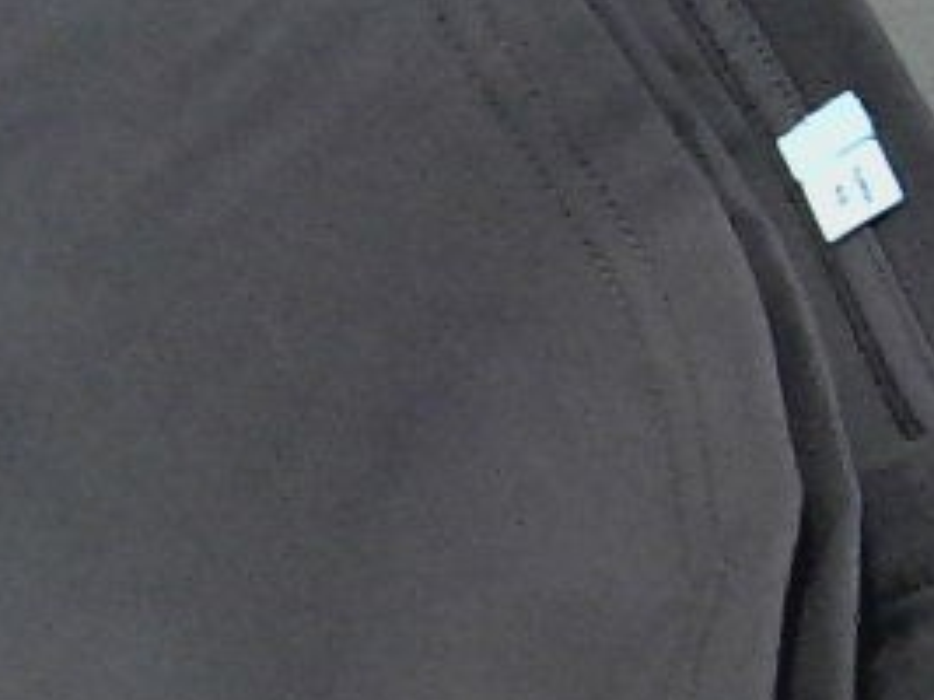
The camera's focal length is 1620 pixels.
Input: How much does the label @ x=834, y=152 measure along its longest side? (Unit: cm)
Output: About 1.7 cm, I think.
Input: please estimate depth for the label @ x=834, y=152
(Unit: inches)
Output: 9.0 in, roughly.
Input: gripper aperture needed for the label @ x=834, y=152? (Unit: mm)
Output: Just about 12 mm.
